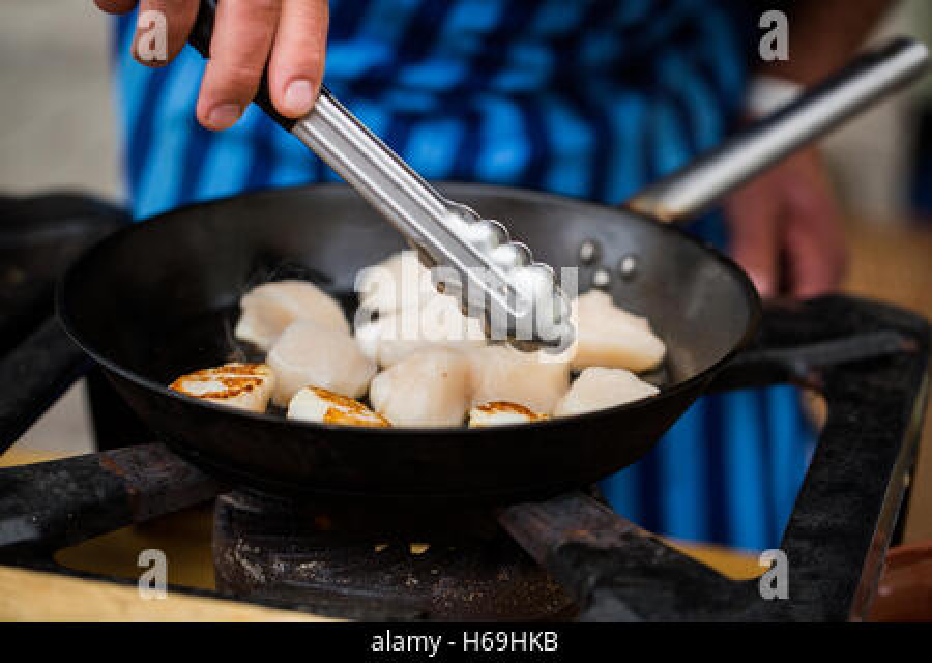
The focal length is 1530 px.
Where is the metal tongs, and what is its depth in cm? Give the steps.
Pixel: (446, 235)
Endpoints: (309, 112), (568, 344)
Size in the image = sqrt((568 - 309)^2 + (344 - 112)^2) = 348 px
Real size: about 12.6 cm
Depth = focal length * real size / size in the image = 1530 * 12.6 / 348 = 55.4 cm
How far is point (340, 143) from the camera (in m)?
0.559
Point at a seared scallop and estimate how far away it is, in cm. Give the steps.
Pixel: (419, 330)
Endpoints: (357, 340), (479, 322)
Size in the image = sqrt((479 - 357)^2 + (340 - 322)^2) = 123 px
Real size: about 5.3 cm
Depth = focal length * real size / size in the image = 1530 * 5.3 / 123 = 65.9 cm
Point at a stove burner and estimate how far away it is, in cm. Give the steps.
Pixel: (375, 562)
Endpoints: (214, 541), (566, 595)
Size in the image = sqrt((566 - 214)^2 + (595 - 541)^2) = 356 px
Real size: about 14.1 cm
Depth = focal length * real size / size in the image = 1530 * 14.1 / 356 = 60.6 cm
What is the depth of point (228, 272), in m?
0.703
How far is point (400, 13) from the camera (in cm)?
82.2
